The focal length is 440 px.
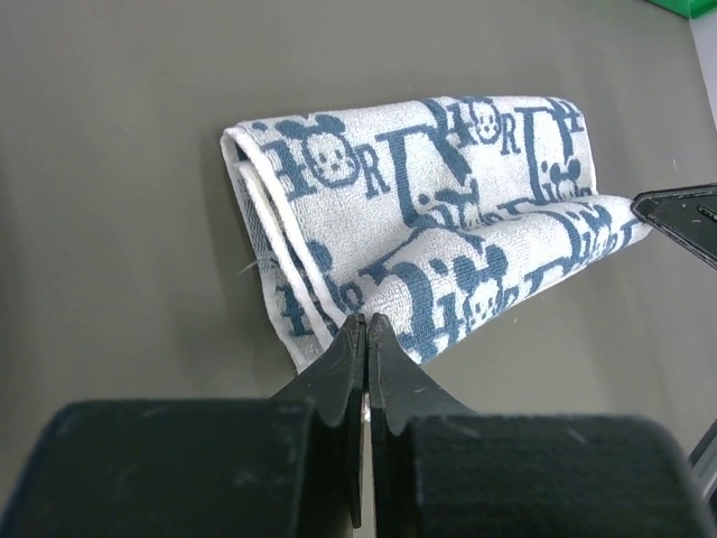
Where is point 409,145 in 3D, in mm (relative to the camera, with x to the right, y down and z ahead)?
(22, -61, 215)

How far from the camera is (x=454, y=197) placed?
0.228 meters

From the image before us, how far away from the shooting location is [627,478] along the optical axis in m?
0.030

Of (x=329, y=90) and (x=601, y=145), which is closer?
(x=329, y=90)

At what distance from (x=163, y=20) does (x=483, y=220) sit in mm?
177

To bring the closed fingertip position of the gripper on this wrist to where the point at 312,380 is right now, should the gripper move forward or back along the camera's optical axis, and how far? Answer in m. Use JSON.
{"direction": "back", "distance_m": 0.059}

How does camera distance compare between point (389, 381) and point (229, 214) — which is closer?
point (389, 381)

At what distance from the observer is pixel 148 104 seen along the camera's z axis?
0.175 metres

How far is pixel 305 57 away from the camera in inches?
8.69

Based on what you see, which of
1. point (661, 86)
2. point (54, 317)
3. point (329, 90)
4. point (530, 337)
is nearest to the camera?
point (54, 317)

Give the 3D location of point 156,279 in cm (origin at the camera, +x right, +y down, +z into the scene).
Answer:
(-8.0, 0.4, 16.8)

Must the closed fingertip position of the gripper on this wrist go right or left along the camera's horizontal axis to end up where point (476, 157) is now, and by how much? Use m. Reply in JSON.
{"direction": "right", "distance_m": 0.061}

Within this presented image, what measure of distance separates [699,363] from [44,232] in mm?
563

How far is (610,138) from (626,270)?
0.404 ft

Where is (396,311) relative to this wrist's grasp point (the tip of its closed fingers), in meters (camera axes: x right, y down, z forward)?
(0.011, -0.004, 0.014)

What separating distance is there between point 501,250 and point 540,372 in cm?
13.3

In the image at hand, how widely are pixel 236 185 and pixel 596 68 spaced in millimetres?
379

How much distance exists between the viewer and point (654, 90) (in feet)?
1.568

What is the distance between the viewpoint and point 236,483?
0.030 meters

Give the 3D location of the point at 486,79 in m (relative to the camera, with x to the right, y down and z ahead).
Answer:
(0.086, -0.134, 0.305)

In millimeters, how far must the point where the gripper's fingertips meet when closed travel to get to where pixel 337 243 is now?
46

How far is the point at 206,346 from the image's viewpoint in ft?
0.575

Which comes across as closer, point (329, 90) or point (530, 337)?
point (329, 90)

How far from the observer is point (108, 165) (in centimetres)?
16.4

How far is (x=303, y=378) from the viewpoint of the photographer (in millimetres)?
92

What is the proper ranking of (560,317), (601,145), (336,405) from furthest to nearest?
(601,145) → (560,317) → (336,405)

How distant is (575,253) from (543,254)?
0.031 meters
